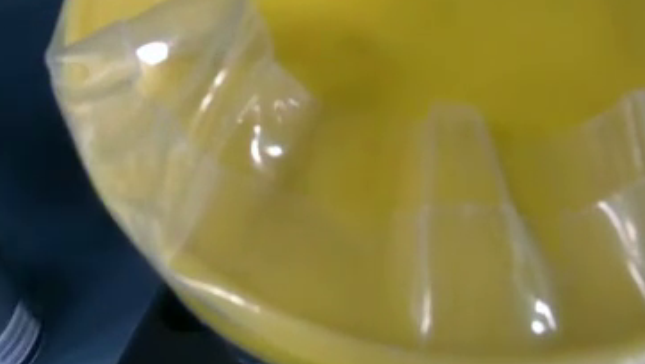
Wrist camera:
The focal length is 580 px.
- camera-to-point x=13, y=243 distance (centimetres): 29.0
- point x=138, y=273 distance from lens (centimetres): 28.0
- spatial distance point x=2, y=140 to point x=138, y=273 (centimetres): 12.0
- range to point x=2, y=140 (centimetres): 32.2
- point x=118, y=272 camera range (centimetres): 28.1
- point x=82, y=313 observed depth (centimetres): 27.1
